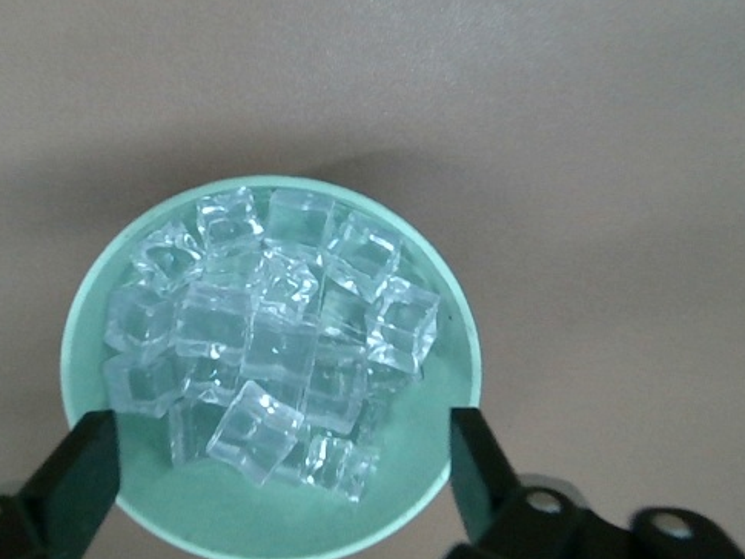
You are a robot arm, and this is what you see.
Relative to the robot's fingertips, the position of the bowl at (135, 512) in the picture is lower.
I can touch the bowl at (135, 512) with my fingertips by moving 2.0 inches left, 1.8 inches down and 1.1 inches forward.
